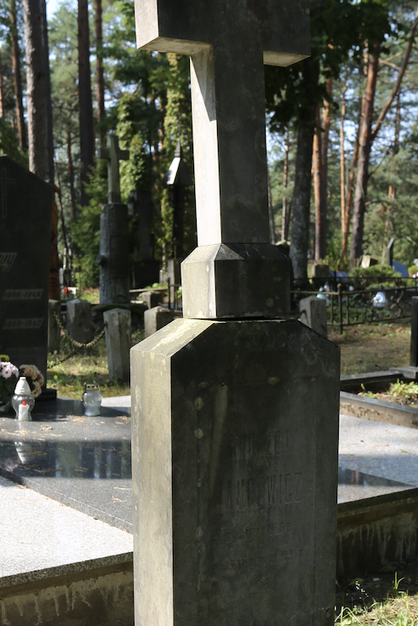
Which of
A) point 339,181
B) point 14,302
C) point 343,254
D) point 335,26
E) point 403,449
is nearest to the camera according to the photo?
point 403,449

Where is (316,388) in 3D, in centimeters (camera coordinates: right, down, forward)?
(31, 22, 237)

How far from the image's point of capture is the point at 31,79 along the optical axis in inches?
592

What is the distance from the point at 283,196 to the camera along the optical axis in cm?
4879

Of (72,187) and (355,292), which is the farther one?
(72,187)

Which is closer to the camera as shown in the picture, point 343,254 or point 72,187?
point 343,254

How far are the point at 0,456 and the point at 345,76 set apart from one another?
35.5m

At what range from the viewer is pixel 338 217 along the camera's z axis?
55.4 metres

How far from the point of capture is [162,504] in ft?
7.10

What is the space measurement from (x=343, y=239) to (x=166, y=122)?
15.2 metres

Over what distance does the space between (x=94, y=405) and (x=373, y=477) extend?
2.83 metres

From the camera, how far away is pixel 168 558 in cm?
214

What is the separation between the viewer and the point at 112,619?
369 cm

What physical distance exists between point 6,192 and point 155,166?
1950 centimetres

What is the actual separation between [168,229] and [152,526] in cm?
2030

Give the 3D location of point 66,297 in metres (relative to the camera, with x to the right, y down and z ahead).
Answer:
(-3.89, -0.40, 22.65)

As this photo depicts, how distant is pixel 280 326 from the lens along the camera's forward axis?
2.31 metres

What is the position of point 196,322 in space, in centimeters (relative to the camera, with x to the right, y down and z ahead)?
(-4, 3, 227)

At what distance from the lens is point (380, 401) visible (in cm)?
809

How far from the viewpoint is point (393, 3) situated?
29675mm

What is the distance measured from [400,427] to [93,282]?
19.8m

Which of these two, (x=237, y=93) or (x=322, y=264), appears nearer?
(x=237, y=93)

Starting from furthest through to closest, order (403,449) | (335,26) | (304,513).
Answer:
(335,26) > (403,449) > (304,513)
